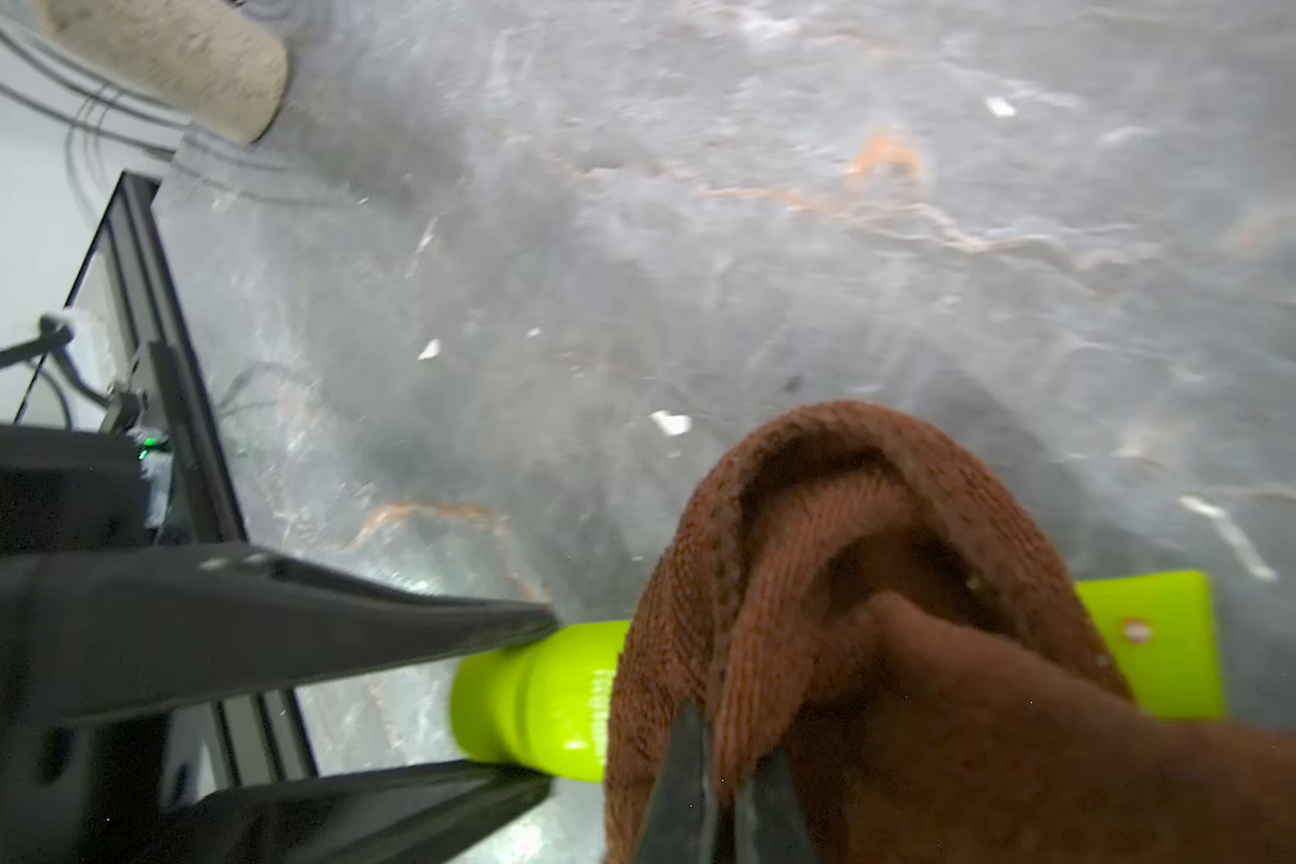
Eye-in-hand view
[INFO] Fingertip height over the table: 3.0 centimetres
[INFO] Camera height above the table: 12.2 centimetres
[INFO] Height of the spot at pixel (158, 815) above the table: 7.0 centimetres
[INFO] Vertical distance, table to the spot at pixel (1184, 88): 0.0 centimetres
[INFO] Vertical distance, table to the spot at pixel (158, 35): 5.1 centimetres
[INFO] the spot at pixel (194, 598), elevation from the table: 8.4 centimetres
